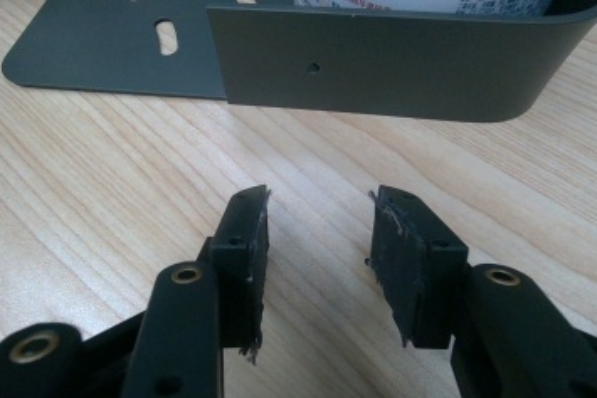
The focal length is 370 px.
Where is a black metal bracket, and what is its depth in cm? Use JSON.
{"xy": [271, 54], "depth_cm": 11.9}
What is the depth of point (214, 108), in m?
0.141
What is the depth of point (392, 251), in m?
0.082
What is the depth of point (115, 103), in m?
0.144
